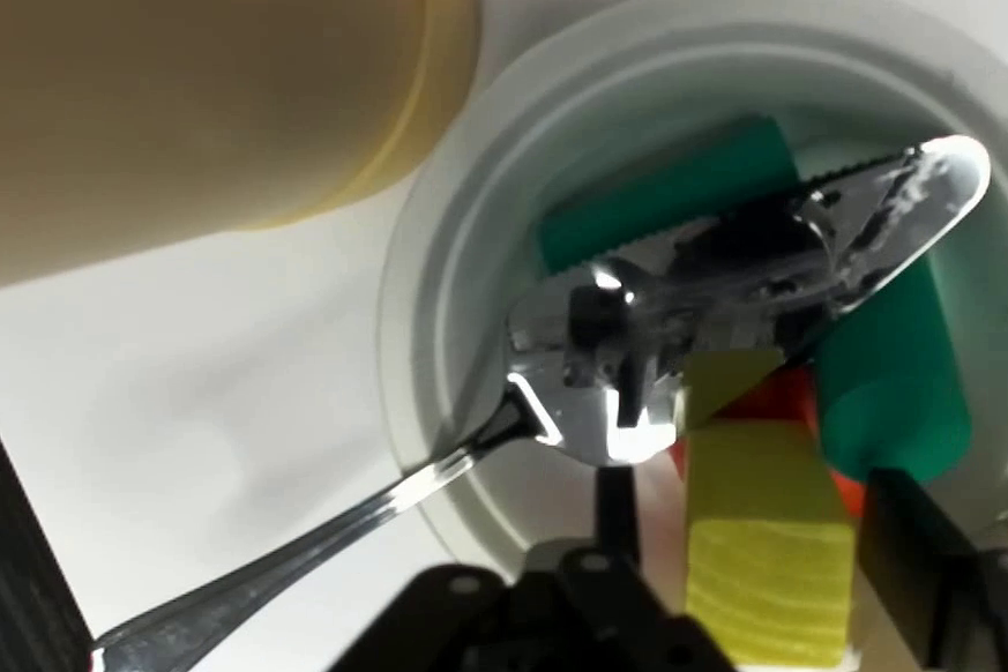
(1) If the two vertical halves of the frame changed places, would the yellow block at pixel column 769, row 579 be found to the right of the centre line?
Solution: no
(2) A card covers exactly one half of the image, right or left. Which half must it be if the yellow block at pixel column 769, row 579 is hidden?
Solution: right
